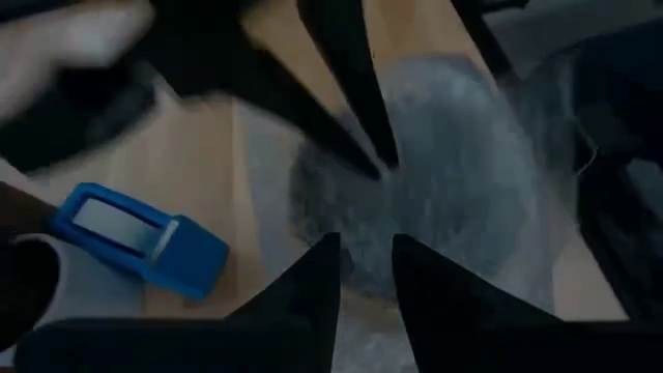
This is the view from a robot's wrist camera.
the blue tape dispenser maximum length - 4.9 inches
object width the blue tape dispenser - 1.8 inches
